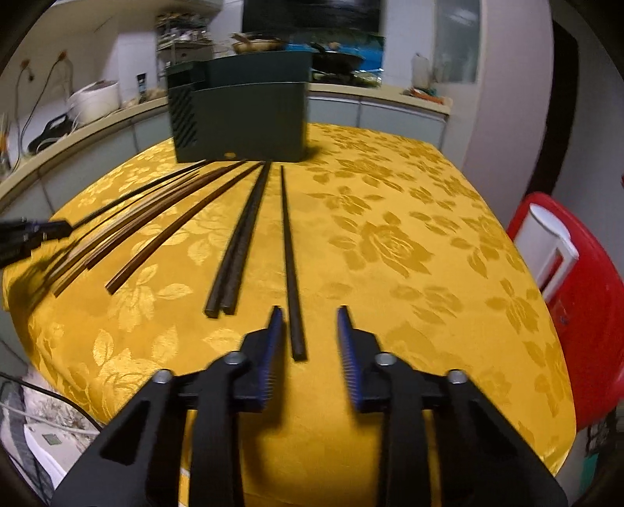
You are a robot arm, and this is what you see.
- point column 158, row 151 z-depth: 15.5 in
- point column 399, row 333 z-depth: 5.0 in
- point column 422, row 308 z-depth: 5.5 in
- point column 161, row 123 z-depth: 30.8 in
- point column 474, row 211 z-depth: 9.8 in
